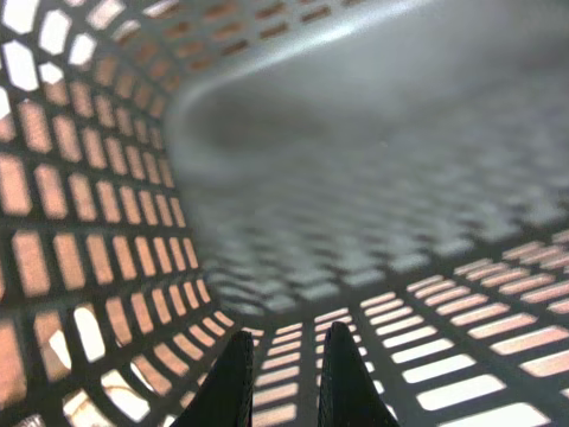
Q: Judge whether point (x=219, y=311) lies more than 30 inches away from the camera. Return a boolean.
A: false
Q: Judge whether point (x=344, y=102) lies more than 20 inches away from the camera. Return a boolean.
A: false
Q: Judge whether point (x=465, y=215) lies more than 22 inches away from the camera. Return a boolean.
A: false
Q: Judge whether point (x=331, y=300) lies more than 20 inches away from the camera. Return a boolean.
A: false
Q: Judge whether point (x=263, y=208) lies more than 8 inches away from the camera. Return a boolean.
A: true
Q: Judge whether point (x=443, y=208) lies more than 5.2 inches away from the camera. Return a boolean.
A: true
